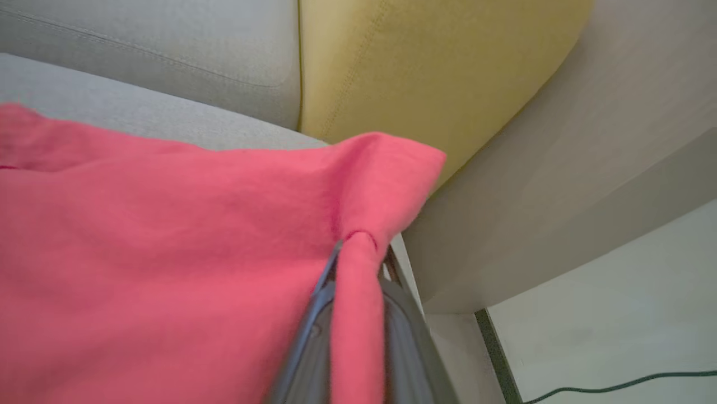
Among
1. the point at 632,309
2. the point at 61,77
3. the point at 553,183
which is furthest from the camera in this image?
the point at 632,309

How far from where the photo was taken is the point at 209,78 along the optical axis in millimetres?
369

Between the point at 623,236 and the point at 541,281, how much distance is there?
0.22m

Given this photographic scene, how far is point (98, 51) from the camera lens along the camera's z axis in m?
0.31

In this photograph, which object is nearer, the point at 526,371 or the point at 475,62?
the point at 475,62

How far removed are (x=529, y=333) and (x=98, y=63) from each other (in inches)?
38.77

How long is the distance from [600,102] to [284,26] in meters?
0.56

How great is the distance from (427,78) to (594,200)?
28.1 centimetres

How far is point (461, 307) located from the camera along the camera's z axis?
0.78m

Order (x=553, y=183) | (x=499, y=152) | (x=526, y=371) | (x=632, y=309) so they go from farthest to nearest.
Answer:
(x=526, y=371), (x=632, y=309), (x=499, y=152), (x=553, y=183)

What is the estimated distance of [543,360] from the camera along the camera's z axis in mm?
678

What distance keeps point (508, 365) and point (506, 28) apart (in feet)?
2.62

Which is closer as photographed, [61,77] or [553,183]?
[61,77]

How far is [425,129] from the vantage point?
16.99 inches

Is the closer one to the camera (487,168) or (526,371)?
(487,168)

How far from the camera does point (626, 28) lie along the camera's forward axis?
1.110 ft

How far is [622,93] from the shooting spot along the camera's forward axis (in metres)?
0.34

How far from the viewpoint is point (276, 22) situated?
1.716 ft

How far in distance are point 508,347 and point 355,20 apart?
84.0cm

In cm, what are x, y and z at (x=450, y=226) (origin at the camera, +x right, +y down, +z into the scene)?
(19.1, 0.6, 57.4)

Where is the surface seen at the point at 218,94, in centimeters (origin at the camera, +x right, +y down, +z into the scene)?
(-19.6, -18.0, 37.8)

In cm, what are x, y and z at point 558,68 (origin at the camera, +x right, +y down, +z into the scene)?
(30.3, -23.6, 40.7)

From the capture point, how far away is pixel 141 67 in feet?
1.09
